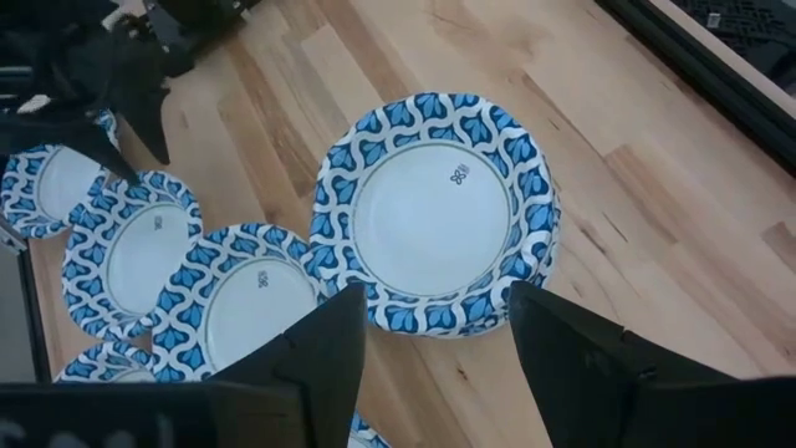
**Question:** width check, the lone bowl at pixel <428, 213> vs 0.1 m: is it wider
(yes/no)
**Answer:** yes

